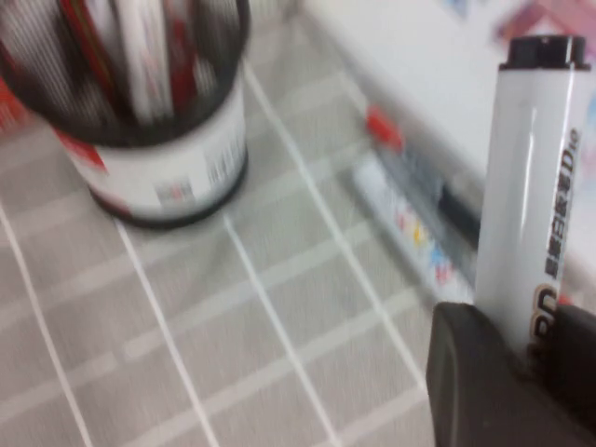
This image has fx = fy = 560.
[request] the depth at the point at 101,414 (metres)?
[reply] ~0.250 metres
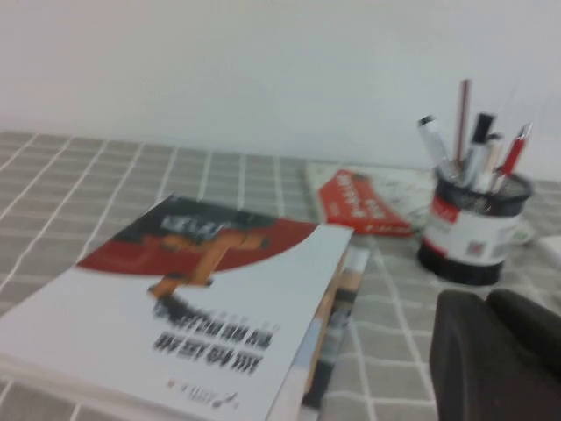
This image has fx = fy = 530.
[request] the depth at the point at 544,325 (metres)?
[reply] ~0.092 metres
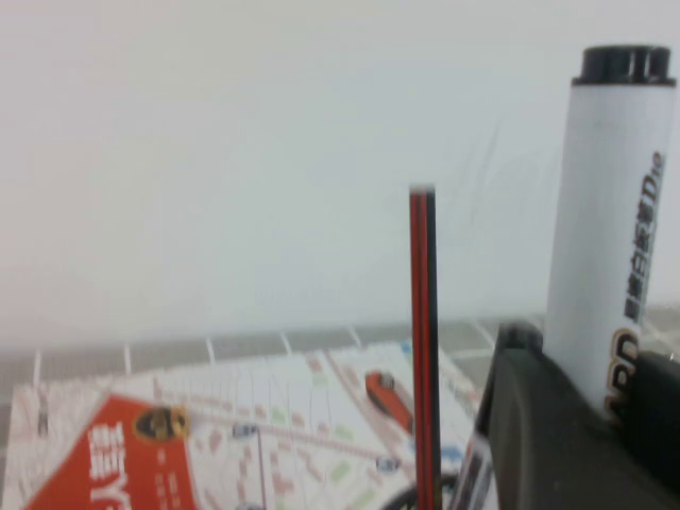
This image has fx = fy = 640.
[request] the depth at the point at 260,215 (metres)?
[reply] ~0.380 metres
